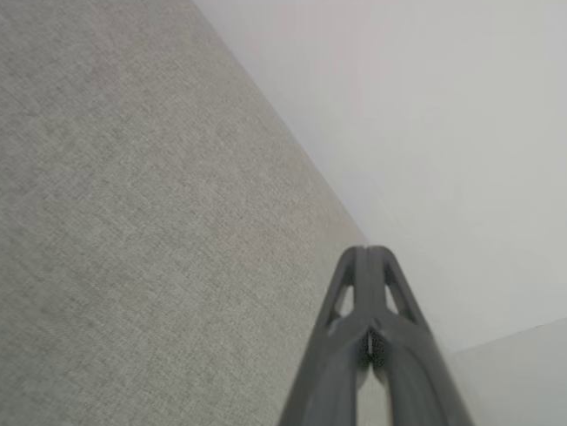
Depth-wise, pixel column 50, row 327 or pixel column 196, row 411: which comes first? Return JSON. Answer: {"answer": "pixel column 50, row 327"}
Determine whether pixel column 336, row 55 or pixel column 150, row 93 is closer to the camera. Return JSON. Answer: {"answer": "pixel column 150, row 93"}
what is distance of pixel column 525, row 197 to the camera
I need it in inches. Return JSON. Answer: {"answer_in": 23.8}
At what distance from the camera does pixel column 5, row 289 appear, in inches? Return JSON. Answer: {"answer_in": 6.7}
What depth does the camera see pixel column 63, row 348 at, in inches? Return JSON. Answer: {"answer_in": 6.9}
